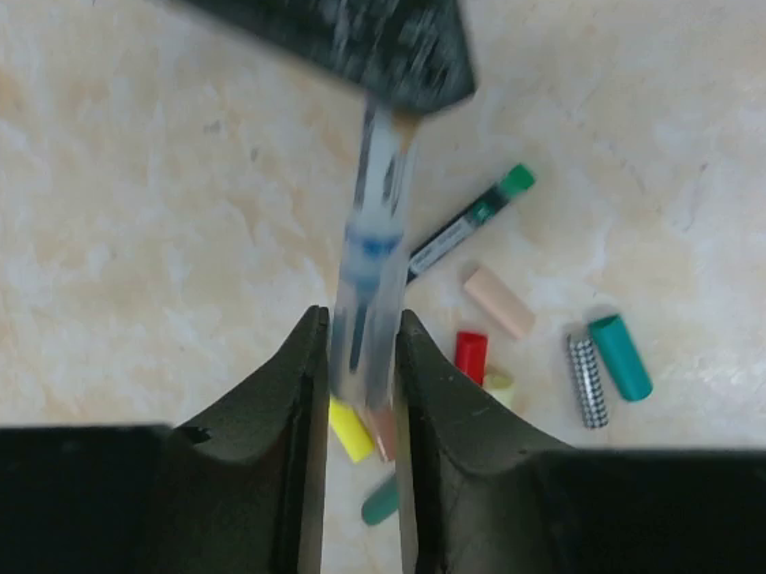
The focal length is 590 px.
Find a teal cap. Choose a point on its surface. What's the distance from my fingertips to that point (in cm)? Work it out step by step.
Where the fingertips would meet: pixel (362, 329), depth: about 14.9 cm
Teal cap: pixel (607, 330), depth: about 20.9 cm
Forward = object depth - fingertip depth = 20.9 - 14.9 = 6.0 cm
Right of the fingertips: about 8.7 cm
Down from the fingertips: about 0.9 cm
Total distance = sqrt(forward^2 + right^2 + down^2) = sqrt(6.0^2 + 8.7^2 + 0.9^2) = 10.6 cm
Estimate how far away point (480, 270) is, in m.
0.228
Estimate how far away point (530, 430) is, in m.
0.076
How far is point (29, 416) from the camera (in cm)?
38.6
